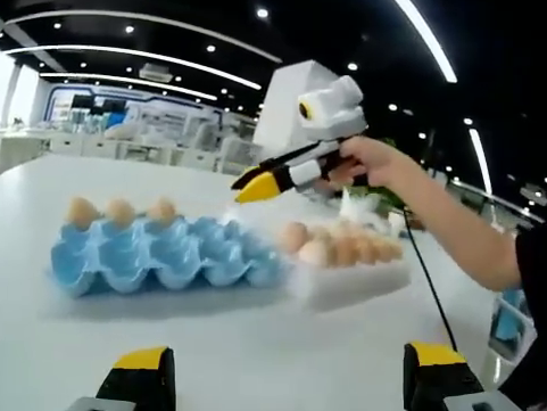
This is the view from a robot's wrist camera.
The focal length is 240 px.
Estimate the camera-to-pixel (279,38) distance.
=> About 3.15 metres from the camera.
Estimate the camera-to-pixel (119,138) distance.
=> About 2.29 metres from the camera.
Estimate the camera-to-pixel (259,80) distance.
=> About 4.79 metres from the camera.
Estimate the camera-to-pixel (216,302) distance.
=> About 0.20 metres from the camera.
